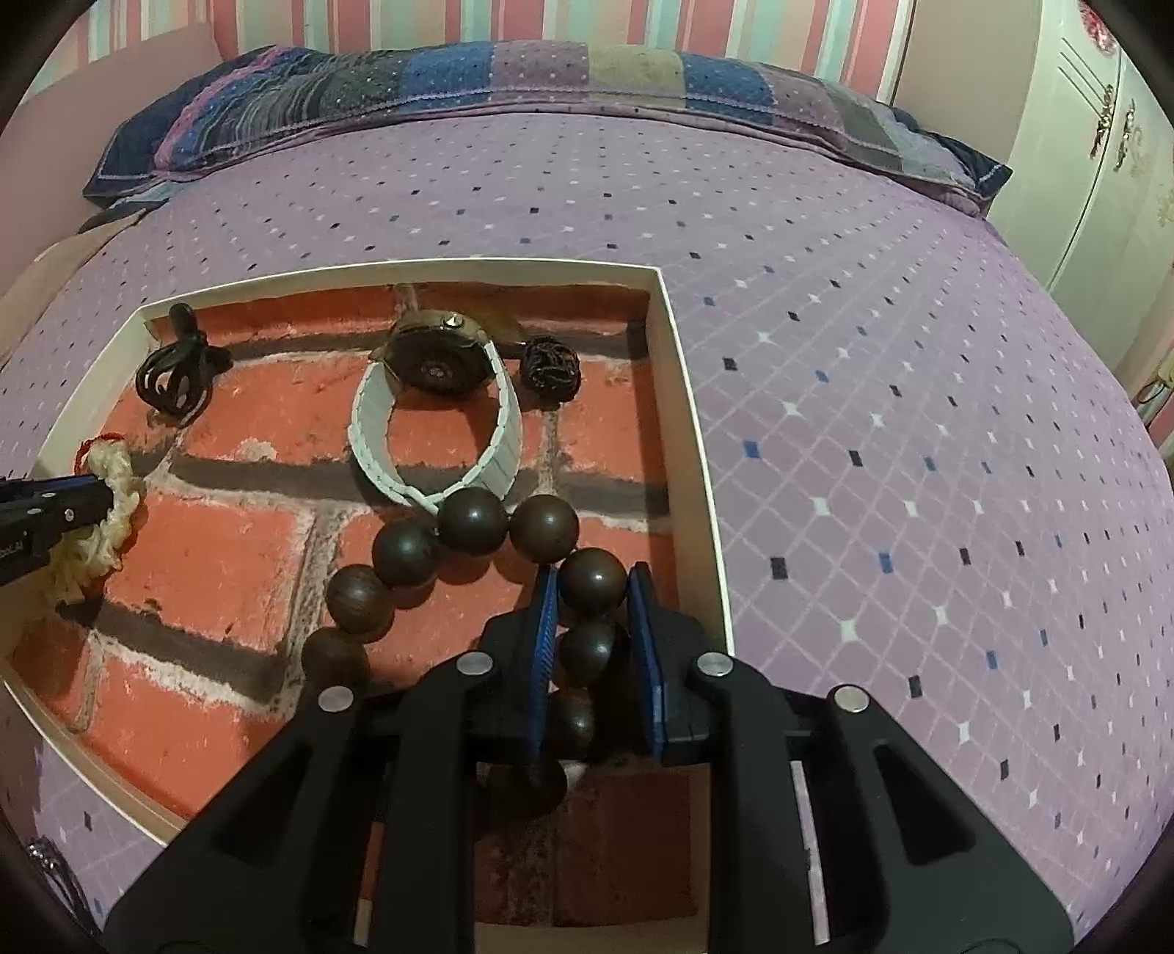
I'm curious how wide the black scrunchie at (552, 376) is. Reply in plain English.
Around 2.4cm, I'd say.
Work out how far the black scrunchie at (552, 376) is from the camera's viewpoint. Reply in plain English.
Close to 17.3cm.
